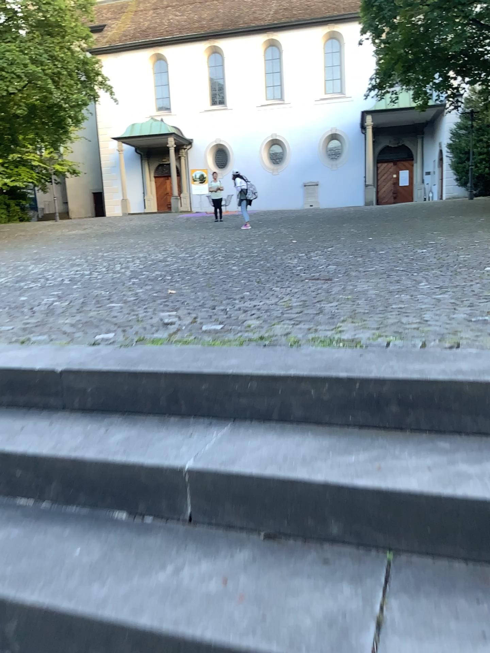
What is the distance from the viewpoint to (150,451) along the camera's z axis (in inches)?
56.1

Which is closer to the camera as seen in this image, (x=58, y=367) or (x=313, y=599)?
(x=313, y=599)

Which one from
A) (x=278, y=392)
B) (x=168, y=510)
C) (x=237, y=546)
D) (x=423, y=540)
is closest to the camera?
(x=423, y=540)

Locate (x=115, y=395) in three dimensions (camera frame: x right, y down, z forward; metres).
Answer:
(-0.41, 0.24, 1.71)

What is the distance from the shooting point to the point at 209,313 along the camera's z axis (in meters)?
2.99

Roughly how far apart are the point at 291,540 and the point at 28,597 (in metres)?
0.57

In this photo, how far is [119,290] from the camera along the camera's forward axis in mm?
4156

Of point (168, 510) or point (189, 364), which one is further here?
point (189, 364)

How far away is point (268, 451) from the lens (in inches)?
54.3

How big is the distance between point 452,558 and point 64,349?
61.2 inches

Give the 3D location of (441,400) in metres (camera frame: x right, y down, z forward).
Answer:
(0.50, 0.21, 1.37)

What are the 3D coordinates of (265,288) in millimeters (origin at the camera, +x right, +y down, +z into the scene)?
(152, -220, 3830)

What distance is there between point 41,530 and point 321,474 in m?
0.71

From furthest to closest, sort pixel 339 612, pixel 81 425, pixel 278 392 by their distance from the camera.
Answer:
pixel 81 425 > pixel 278 392 > pixel 339 612

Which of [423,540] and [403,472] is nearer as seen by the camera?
[423,540]

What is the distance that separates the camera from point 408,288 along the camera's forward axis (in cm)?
344

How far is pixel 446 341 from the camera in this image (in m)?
1.81

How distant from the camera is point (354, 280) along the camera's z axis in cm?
390

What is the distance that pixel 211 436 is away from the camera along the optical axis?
1.49 metres

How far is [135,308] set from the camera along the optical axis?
3342mm

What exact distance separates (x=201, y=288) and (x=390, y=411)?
8.94ft

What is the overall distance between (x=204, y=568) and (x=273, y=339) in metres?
1.10

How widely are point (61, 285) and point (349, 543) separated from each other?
3.99 metres
